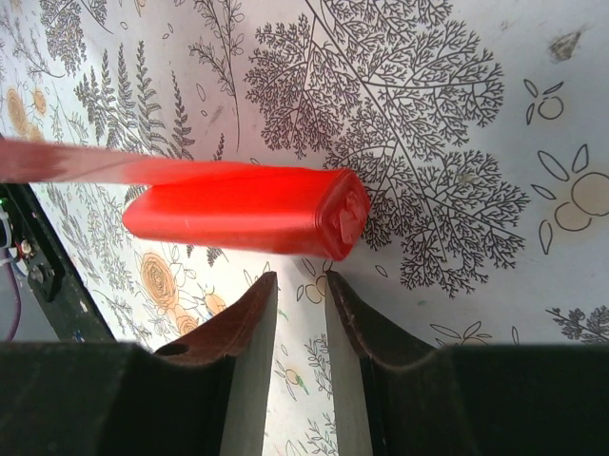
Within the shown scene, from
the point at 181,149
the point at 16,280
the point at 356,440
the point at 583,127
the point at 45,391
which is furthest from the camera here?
the point at 16,280

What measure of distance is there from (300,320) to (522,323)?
0.299 feet

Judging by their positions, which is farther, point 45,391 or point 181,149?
point 181,149

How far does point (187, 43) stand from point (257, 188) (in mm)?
86

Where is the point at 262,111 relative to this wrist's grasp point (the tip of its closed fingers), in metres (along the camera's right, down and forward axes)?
(-0.016, -0.068, 0.003)

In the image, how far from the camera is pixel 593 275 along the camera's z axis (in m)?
0.098

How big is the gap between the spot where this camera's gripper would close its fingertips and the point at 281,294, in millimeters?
29

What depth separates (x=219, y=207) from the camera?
0.454 feet

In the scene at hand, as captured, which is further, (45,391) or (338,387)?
(338,387)

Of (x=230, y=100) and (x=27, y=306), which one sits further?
(x=27, y=306)

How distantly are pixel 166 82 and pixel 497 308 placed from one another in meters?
0.176

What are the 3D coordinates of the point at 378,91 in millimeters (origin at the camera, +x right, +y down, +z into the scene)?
(24, -46, 121)

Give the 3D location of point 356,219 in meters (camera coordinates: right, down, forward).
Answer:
(0.017, -0.004, 0.125)

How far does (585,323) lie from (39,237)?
0.428 meters

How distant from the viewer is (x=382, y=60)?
4.61 inches

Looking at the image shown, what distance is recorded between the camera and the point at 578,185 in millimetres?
95

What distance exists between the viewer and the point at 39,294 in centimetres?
42.1

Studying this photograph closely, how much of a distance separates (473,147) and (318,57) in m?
0.062

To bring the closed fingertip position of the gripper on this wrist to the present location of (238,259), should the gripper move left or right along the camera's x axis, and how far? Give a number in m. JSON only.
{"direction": "left", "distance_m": 0.032}

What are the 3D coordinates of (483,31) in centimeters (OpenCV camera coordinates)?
(4.8, -5.4, 9.9)

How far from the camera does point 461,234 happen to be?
116 mm

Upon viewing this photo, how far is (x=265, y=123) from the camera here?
15.3cm

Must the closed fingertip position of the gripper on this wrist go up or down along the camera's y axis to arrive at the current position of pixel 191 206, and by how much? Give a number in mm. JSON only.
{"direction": "up", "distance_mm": 29}

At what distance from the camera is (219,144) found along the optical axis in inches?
6.79

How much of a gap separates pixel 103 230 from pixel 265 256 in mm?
164

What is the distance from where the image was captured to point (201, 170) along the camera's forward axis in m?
0.152

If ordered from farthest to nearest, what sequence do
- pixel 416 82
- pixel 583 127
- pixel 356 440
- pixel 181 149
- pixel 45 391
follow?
pixel 181 149 → pixel 416 82 → pixel 583 127 → pixel 356 440 → pixel 45 391
